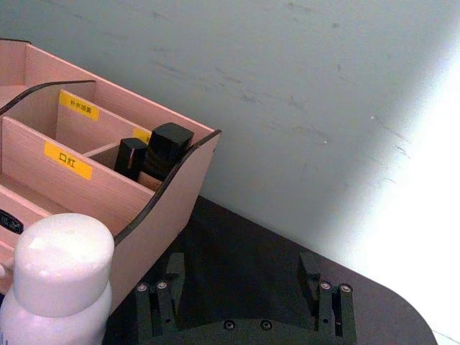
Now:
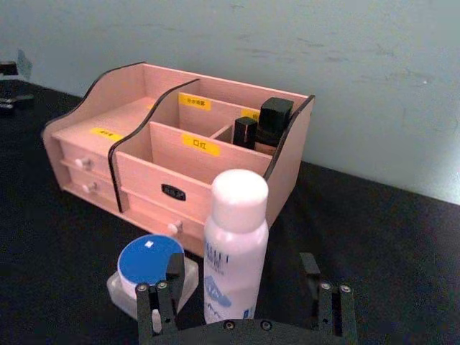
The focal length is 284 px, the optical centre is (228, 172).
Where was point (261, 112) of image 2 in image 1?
[152, 138]
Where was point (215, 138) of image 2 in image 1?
[91, 156]
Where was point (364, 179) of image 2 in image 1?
[259, 226]
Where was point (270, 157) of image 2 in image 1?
[152, 194]
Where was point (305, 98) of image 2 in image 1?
[210, 131]
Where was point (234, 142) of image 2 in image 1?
[115, 166]
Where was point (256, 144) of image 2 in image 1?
[141, 173]
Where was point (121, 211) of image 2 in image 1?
out of view
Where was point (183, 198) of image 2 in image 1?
[19, 231]
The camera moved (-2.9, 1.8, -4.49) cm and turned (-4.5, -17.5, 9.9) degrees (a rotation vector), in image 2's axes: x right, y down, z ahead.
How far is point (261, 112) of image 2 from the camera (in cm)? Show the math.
Match in image 1: (152, 138)
Lens distortion: small
Corrected for the turn = (152, 138) rotated by (4.5, 17.5, -9.9) degrees = (233, 123)
Parallax in x = 233 - 261 = -28 px
Pixels from centre = 233 - 228 = 5 px
Depth = (focal length × move right - pixels from centre × move ahead) / parallax = (284 × (-2.9) - 5 × (-4.49)) / (-28) = (-823.6 - (-22.45)) / (-28) = -801.15 / (-28) = 28.6 cm
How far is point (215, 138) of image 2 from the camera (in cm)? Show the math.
Match in image 1: (91, 156)
Lens distortion: small
Corrected for the turn = (91, 156) rotated by (4.5, 17.5, -9.9) degrees = (184, 151)
Parallax in x = 184 - 215 = -31 px
Pixels from centre = 184 - 228 = -44 px
Depth = (focal length × move right - pixels from centre × move ahead) / parallax = (284 × (-2.9) - (-44) × (-4.49)) / (-31) = (-823.6 - 197.56) / (-31) = -1021.16 / (-31) = 32.9 cm
